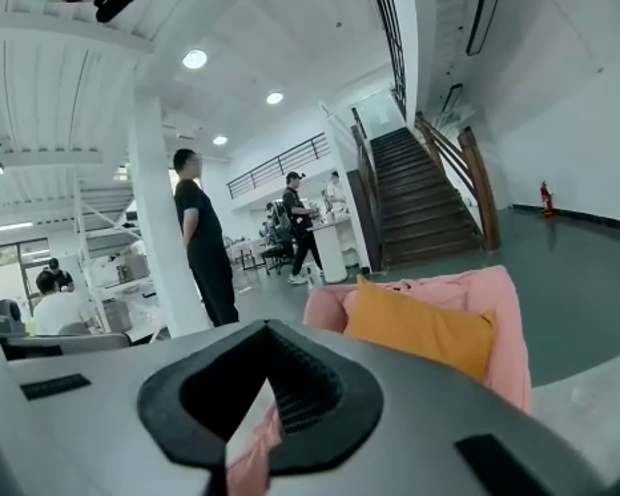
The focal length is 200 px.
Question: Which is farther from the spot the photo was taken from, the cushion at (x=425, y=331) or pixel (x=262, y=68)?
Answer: Pixel (x=262, y=68) lies farther out.

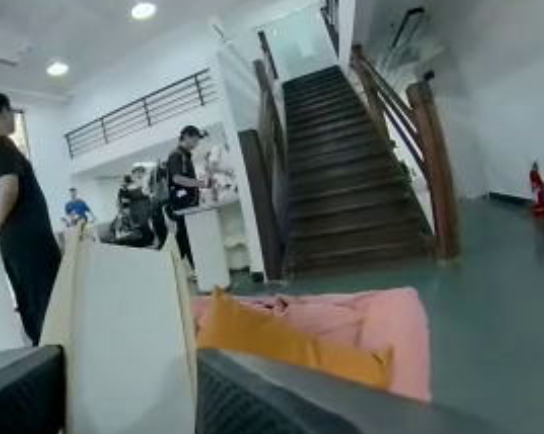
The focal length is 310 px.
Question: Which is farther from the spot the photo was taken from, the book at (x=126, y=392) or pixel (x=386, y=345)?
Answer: Pixel (x=386, y=345) lies farther out.

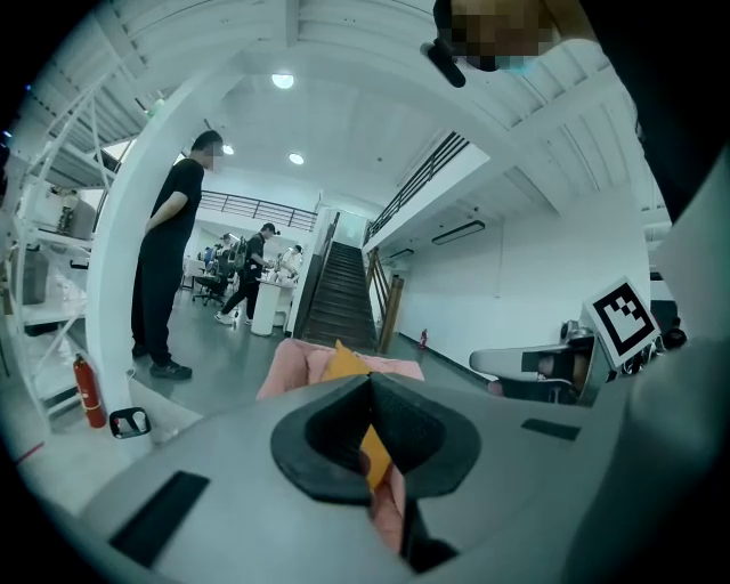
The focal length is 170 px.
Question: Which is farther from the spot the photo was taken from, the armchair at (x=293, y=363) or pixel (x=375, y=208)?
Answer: Pixel (x=375, y=208) lies farther out.

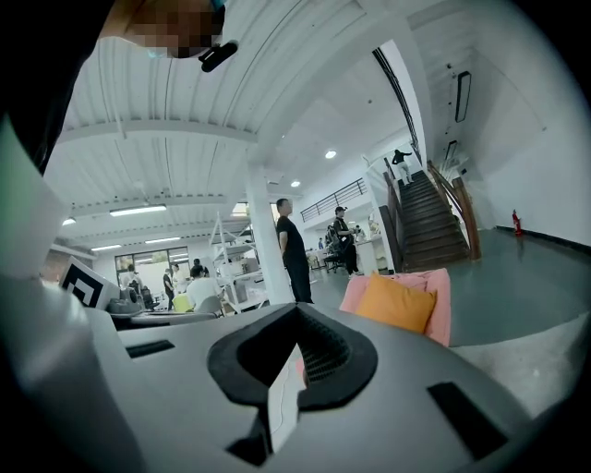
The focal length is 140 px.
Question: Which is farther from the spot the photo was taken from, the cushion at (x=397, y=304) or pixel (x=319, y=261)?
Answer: Pixel (x=319, y=261) lies farther out.

